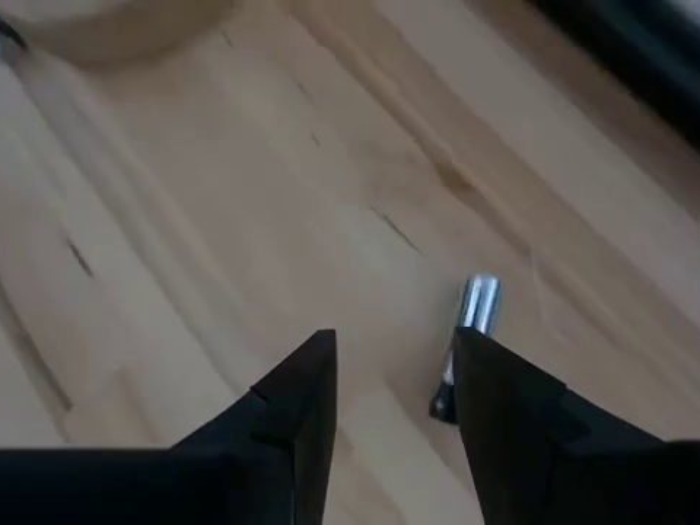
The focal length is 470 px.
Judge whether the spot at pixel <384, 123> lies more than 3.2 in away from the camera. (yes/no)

yes

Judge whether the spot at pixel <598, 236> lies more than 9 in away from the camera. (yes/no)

no

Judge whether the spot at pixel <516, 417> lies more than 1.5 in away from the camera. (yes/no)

yes

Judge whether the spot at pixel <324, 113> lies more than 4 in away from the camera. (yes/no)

yes

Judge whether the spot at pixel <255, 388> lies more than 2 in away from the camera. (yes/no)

yes

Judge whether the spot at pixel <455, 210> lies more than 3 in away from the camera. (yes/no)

yes

